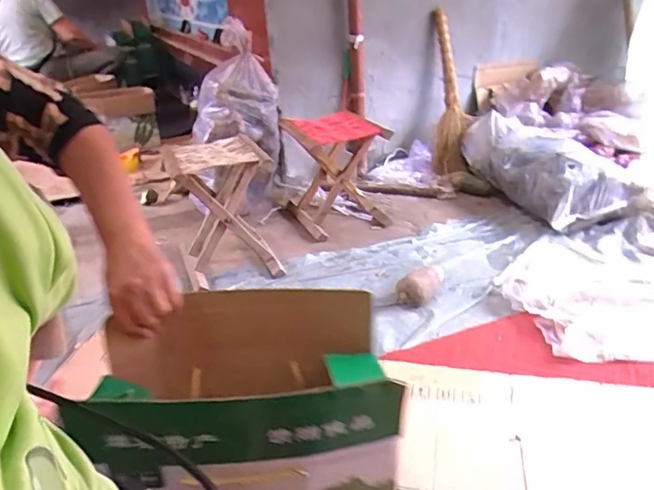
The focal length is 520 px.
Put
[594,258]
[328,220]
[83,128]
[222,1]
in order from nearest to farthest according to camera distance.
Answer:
1. [83,128]
2. [594,258]
3. [328,220]
4. [222,1]

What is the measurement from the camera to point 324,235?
1717 millimetres

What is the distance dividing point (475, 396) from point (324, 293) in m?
0.490

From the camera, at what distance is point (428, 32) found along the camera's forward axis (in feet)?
7.020

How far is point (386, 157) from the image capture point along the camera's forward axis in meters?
2.226

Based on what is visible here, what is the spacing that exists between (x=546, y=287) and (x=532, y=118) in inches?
53.66

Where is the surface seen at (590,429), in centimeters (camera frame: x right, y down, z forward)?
(45.3, 31.8, 90.4)

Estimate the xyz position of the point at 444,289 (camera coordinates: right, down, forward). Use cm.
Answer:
(30.5, 11.4, 135.6)

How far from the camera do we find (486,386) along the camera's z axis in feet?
3.303

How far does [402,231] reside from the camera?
1.750 meters

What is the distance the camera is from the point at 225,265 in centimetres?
161.2

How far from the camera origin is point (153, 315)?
24.72 inches

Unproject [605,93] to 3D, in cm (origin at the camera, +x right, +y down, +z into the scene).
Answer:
(120.2, -65.2, 226.0)

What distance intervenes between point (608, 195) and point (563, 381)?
0.778m

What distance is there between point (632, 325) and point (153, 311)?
101.9cm

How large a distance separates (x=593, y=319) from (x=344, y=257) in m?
0.679

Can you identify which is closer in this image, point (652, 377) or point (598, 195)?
point (652, 377)

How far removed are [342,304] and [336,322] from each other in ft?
0.098

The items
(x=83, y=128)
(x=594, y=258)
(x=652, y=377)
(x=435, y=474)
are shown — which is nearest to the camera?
(x=83, y=128)

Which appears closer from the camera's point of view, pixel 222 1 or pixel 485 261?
pixel 485 261

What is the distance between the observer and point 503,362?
1.079 m

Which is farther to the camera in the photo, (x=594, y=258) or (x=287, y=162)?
(x=287, y=162)

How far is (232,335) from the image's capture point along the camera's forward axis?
709 mm
